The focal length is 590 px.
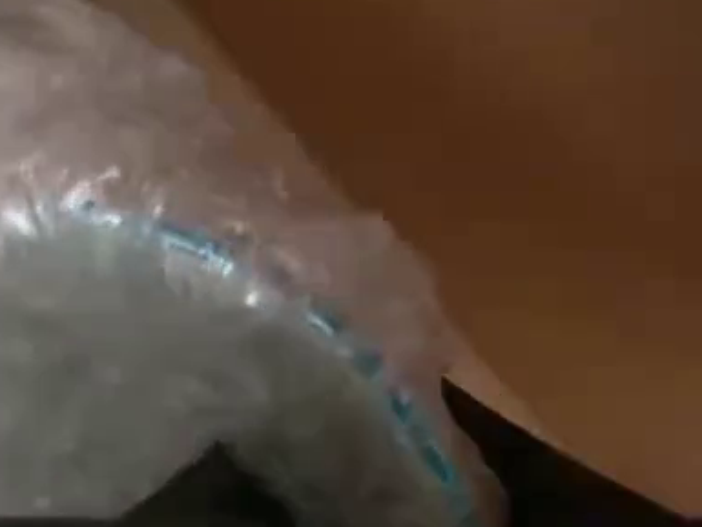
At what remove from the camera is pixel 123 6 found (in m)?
0.185

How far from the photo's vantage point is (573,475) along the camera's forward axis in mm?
67

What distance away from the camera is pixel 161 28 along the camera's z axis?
0.620 feet

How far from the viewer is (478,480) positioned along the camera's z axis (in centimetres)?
7.0

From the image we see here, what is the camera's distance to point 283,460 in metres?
0.069

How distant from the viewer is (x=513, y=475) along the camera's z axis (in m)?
0.067

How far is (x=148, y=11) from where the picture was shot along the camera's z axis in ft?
0.614

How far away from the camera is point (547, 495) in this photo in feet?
0.205
